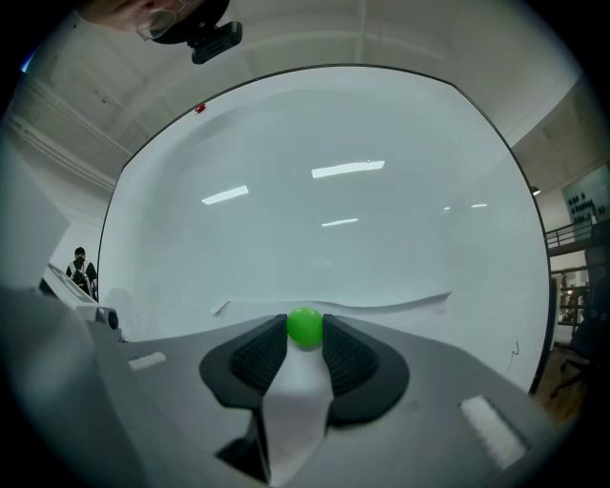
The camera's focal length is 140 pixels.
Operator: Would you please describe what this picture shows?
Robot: A wide-angle view shows a gripper holding a white item with a green tip in front of a large blank whiteboard, with a person seen in the background on the left.
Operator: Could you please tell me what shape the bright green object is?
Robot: The bright green object looks round, like a ball.
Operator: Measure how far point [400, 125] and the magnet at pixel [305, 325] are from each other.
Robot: approx. 10.2 inches
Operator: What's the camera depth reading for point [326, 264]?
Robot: approx. 4.7 inches
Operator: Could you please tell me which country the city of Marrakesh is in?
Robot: Morocco
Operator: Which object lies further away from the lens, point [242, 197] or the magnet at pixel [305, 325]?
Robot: point [242, 197]
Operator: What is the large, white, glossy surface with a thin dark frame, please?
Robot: It appears to be a whiteboard.
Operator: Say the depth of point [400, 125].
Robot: approx. 5.6 inches
